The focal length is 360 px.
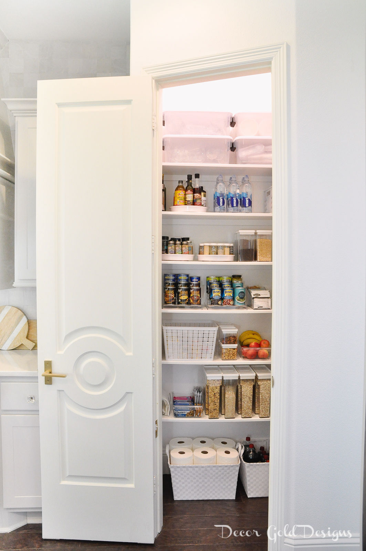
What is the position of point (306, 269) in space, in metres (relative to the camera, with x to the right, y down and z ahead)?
(0.57, -0.03, 1.63)

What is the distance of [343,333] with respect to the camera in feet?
5.37

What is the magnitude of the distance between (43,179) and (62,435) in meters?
1.33

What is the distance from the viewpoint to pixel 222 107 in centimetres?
258

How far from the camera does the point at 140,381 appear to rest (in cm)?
182

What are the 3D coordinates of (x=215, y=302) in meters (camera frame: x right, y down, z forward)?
(0.21, 0.18, 2.37)

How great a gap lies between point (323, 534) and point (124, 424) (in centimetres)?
107

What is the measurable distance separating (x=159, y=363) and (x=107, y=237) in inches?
28.5

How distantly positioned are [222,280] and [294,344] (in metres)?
0.84

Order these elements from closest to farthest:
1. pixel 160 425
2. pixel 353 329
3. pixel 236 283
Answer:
1. pixel 353 329
2. pixel 160 425
3. pixel 236 283

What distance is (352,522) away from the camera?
5.51 ft

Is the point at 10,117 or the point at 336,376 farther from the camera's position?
the point at 10,117

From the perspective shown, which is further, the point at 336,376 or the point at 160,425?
the point at 160,425

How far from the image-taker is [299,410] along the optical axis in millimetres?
1658

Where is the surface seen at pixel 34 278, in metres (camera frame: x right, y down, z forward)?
(-0.95, 0.02, 2.28)

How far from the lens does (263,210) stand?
8.51ft

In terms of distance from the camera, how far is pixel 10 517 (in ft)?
6.75

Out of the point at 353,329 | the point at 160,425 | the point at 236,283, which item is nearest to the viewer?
the point at 353,329

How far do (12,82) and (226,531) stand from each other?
3233mm

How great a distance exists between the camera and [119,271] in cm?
179

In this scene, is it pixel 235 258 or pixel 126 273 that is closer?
pixel 126 273

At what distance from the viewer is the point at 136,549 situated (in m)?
1.83

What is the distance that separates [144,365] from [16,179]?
4.66ft
